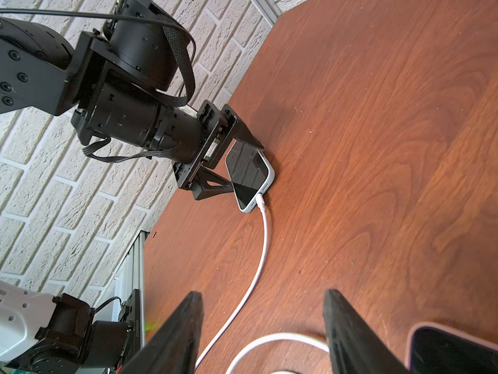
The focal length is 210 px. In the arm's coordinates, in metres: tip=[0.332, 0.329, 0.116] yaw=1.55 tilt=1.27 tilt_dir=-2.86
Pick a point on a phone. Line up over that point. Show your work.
Phone: at (251, 175)
Where the gripper would land: (359, 328)
Gap right in the picture ≈ -0.112 m
Gap up in the picture ≈ 0.194 m
Picture right, in the arm's axes = (cos(yaw), sin(yaw)) = (cos(1.55), sin(1.55)) = (0.021, 1.000)
Picture up, in the arm's axes = (-sin(yaw), cos(yaw)) = (-1.000, 0.021)
Move = gap right × picture right + gap up × picture up = -0.112 × (0.021, 1.000) + 0.194 × (-1.000, 0.021) = (-0.196, -0.108) m
Goal = tip + move = (0.332, 0.329) + (-0.196, -0.108) = (0.136, 0.221) m
Distance to move = √((-0.196)² + (-0.108)²) = 0.224 m
Lined up before moving (within 0.02 m)? 0.224 ≥ 0.02, so no
